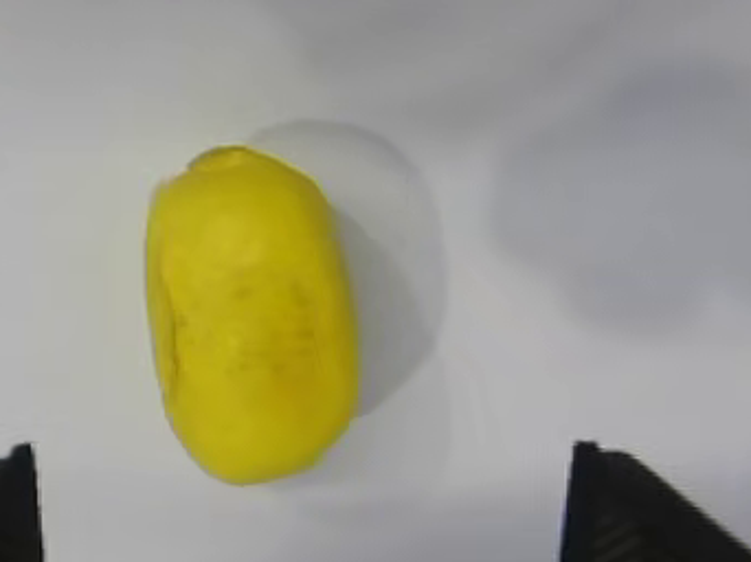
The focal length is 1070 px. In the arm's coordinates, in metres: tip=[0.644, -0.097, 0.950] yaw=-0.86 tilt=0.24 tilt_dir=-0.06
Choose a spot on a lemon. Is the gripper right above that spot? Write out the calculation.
Lemon: at (253, 319)
Going straight down, the gripper lands at: (217, 323)
Offset right in the picture ≈ 0.007 m
Offset up in the picture ≈ 0.001 m
Picture right, in the arm's axes = (cos(yaw), sin(yaw)) = (cos(-0.86), sin(-0.86)) = (0.652, -0.758)
Picture up, in the arm's axes = (-sin(yaw), cos(yaw)) = (0.758, 0.652)
Move = offset right × picture right + offset up × picture up = 0.007 × (0.652, -0.758) + 0.001 × (0.758, 0.652) = (0.005, -0.005) m
New position = tip + move = (0.644, -0.097) + (0.005, -0.005) = (0.649, -0.102) m
Length of the move = √(0.005² + (-0.005)²) = 0.007 m
Lined up (within 0.02 m)? 0.007 < 0.02, so yes
